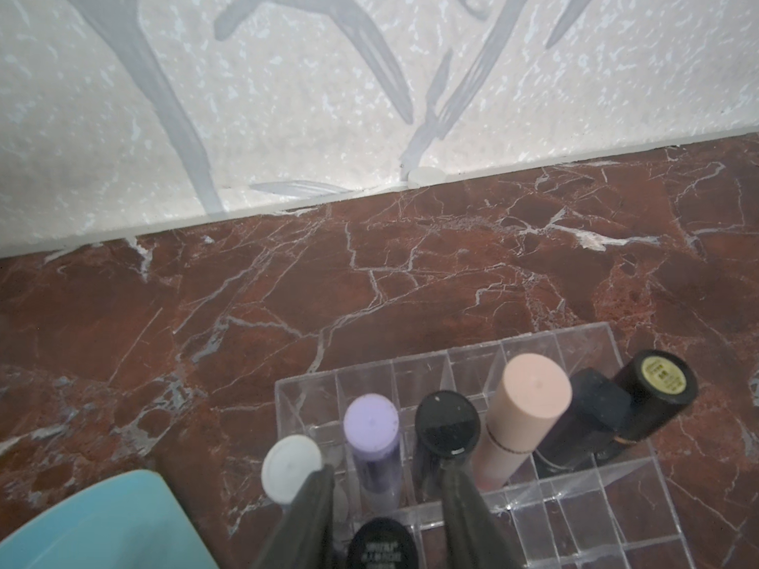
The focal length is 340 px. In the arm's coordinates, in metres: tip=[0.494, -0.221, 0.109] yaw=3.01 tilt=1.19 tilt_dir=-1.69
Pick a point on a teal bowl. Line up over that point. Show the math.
Teal bowl: at (83, 545)
Where the gripper would land: (393, 541)
Error right in the picture: about -0.153 m
Error up in the picture: about -0.001 m
Picture right, in the arm's axes = (cos(yaw), sin(yaw)) = (cos(3.01), sin(3.01)) = (-0.991, 0.131)
Picture up, in the arm's axes = (-sin(yaw), cos(yaw)) = (-0.131, -0.991)
Move = error right * picture right + error up * picture up = -0.153 * (-0.991, 0.131) + (-0.001) * (-0.131, -0.991) = (0.152, -0.019) m
Target = tip + move = (0.494, -0.221) + (0.152, -0.019) = (0.646, -0.240) m
Distance to move = sqrt(0.152^2 + (-0.019)^2) = 0.153 m
Lined up before moving (within 0.02 m)? 0.153 >= 0.02, so no
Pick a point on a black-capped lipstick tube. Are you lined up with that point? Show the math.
Black-capped lipstick tube: at (382, 558)
Where the gripper would land: (393, 541)
Error right in the picture: about -0.002 m
Error up in the picture: about -0.014 m
Picture right, in the arm's axes = (cos(yaw), sin(yaw)) = (cos(3.01), sin(3.01)) = (-0.991, 0.131)
Picture up, in the arm's axes = (-sin(yaw), cos(yaw)) = (-0.131, -0.991)
Move = error right * picture right + error up * picture up = -0.002 * (-0.991, 0.131) + (-0.014) * (-0.131, -0.991) = (0.004, 0.014) m
Target = tip + move = (0.494, -0.221) + (0.004, 0.014) = (0.498, -0.207) m
Distance to move = sqrt(0.004^2 + 0.014^2) = 0.015 m
Lined up (within 0.02 m)? 0.015 < 0.02, so yes
